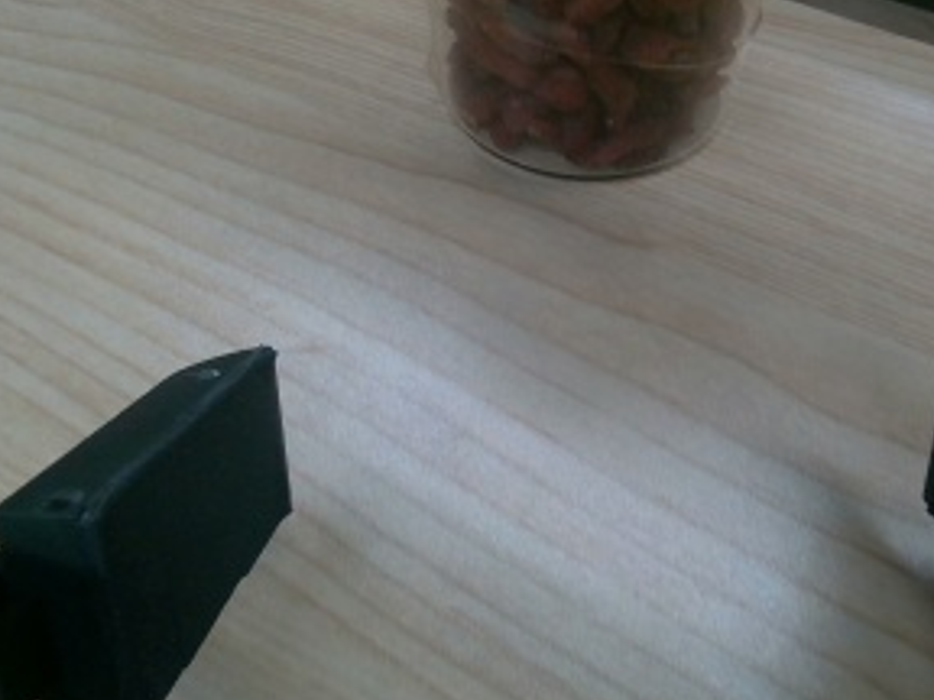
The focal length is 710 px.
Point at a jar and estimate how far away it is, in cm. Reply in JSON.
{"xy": [591, 27], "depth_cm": 11.3}
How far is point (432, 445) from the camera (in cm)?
11.2
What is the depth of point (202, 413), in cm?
6.9
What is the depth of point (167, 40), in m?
0.164
